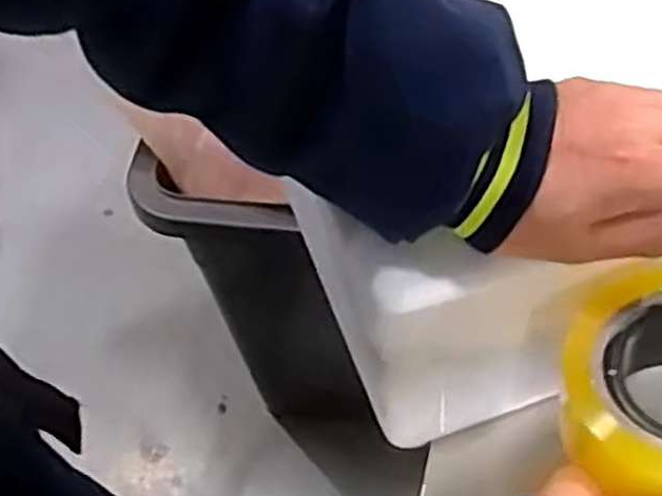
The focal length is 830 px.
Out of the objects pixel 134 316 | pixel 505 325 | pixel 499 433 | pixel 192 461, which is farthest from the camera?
pixel 134 316

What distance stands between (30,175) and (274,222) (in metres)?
0.880

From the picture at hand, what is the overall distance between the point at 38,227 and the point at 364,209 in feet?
4.378

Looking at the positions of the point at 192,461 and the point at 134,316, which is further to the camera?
the point at 134,316

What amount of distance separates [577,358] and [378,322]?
8.6cm

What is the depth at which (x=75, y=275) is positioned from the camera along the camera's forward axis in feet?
5.040

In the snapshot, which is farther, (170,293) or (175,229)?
(170,293)

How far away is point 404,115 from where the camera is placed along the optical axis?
1.003 ft

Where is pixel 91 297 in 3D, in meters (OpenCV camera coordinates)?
(-0.424, 0.089, 1.525)

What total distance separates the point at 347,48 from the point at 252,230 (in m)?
0.583

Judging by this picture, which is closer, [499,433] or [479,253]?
[479,253]

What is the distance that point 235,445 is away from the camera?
130.8cm

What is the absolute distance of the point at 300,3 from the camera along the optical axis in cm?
28.6

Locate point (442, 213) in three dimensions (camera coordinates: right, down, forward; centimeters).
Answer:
(4.4, -1.4, 33.0)

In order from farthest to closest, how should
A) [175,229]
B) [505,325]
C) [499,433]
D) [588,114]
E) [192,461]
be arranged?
[192,461]
[175,229]
[499,433]
[505,325]
[588,114]

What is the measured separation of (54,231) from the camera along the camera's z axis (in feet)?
5.131

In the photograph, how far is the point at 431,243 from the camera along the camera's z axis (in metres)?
0.363

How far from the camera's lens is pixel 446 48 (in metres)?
0.292

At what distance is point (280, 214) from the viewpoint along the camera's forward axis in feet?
2.863

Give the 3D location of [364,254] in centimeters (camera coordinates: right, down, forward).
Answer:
(1.5, 0.3, 36.5)

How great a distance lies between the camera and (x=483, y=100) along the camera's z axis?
0.981 ft

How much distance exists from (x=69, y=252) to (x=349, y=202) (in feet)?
4.259
